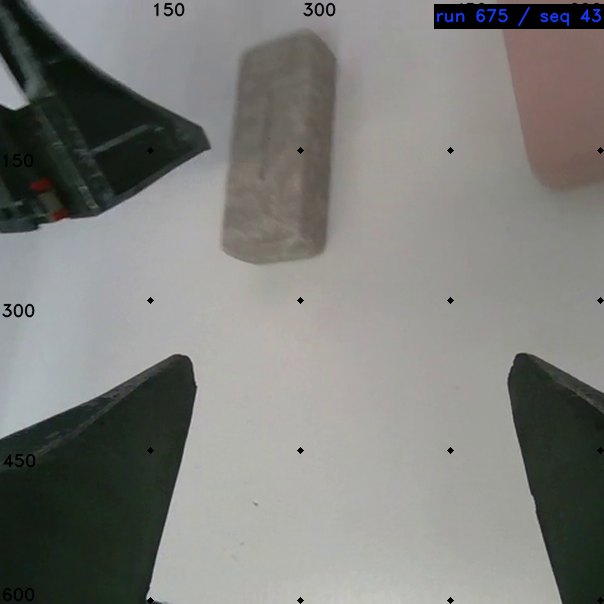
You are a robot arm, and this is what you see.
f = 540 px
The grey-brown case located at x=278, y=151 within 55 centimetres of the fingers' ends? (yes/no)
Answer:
Yes
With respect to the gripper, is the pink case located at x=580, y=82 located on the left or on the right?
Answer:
Right
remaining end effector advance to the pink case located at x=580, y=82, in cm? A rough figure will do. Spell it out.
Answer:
Eighteen centimetres
